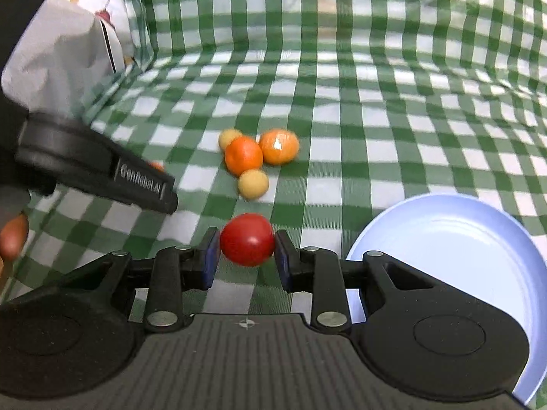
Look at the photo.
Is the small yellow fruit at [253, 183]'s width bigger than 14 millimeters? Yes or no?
Yes
